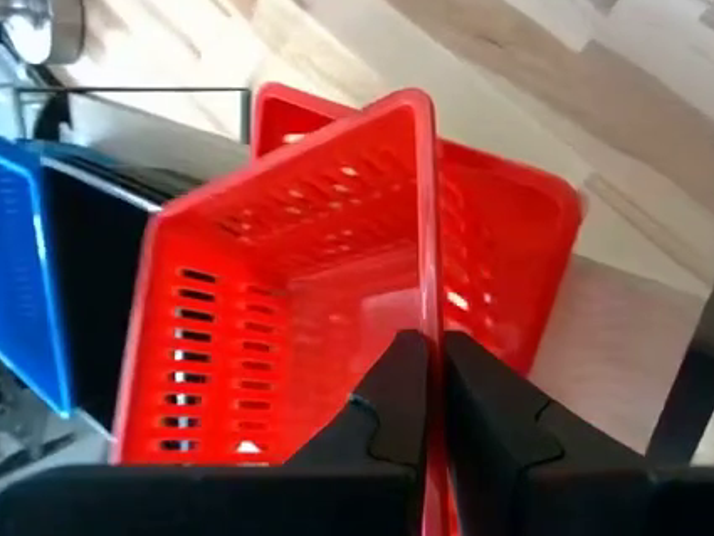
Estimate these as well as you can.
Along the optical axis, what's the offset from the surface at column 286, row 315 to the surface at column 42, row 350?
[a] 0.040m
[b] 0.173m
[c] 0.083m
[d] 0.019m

[b] 0.173m

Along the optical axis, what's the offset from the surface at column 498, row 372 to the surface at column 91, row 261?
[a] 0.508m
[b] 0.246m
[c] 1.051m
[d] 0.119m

[b] 0.246m

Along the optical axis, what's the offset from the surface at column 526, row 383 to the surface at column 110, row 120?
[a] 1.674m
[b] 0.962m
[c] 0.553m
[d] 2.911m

[c] 0.553m

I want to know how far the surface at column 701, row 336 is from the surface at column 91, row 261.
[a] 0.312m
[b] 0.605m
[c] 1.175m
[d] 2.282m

[a] 0.312m

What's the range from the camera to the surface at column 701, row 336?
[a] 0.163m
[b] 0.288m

[a] 0.163m

